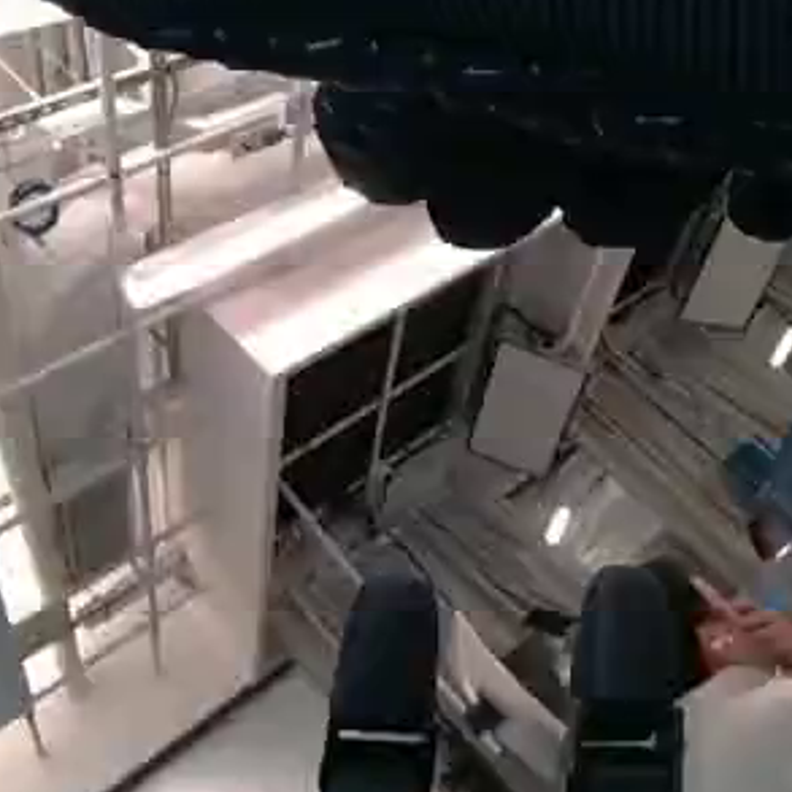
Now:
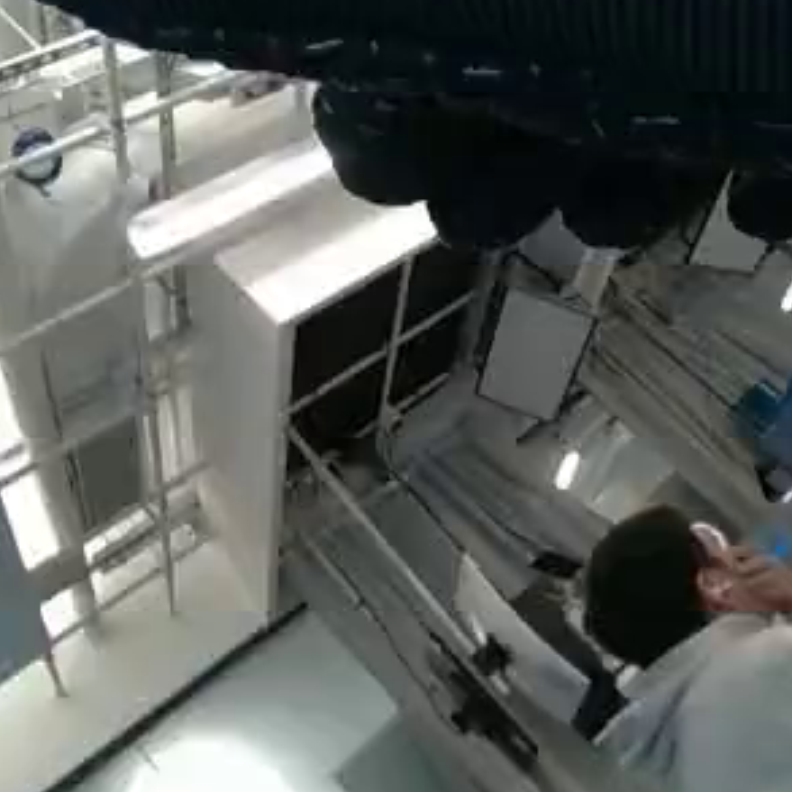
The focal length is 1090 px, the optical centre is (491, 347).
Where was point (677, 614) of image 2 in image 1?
[677, 669]
